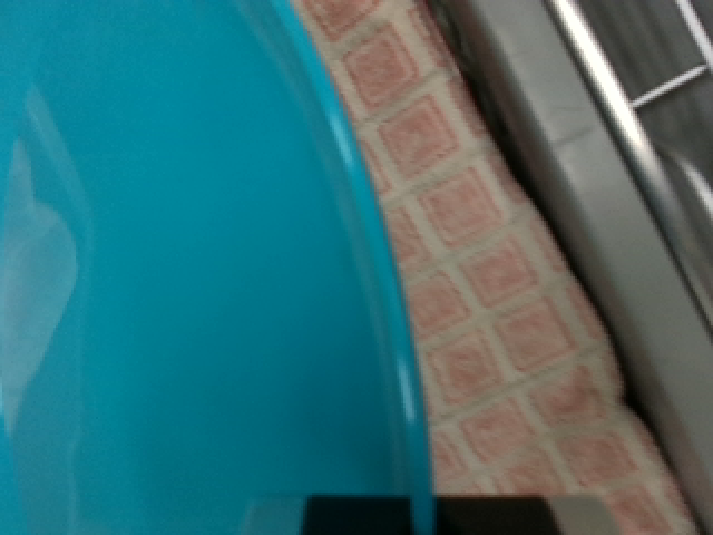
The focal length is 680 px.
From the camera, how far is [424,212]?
0.19m

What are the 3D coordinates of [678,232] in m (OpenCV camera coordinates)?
(0.075, -0.008, 0.167)

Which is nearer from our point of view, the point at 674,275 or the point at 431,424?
the point at 674,275

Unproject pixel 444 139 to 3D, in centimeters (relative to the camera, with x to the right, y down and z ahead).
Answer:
(2.1, -3.5, 18.7)

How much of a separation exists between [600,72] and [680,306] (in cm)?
6.0

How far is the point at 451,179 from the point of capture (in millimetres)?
189

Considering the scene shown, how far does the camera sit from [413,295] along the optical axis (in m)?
0.20

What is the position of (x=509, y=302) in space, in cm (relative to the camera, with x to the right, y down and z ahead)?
(4.0, 1.0, 19.5)

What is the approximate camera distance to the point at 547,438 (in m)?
0.20

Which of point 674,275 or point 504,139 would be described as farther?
point 504,139

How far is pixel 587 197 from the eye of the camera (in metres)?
0.17

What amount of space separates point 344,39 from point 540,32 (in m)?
0.05

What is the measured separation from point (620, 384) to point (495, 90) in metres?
0.09

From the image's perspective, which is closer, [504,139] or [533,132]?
[533,132]

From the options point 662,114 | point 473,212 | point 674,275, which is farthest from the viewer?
point 662,114

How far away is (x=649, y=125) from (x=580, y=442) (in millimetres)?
121

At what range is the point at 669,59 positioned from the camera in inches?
9.73

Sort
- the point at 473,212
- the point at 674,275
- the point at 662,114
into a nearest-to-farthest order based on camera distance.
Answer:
1. the point at 674,275
2. the point at 473,212
3. the point at 662,114

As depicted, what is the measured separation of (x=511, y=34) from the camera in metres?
0.17

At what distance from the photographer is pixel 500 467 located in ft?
0.68

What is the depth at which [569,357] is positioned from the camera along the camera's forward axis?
0.19 m

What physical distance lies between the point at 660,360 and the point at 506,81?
7.9 cm

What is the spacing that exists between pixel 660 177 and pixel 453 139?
5.3cm
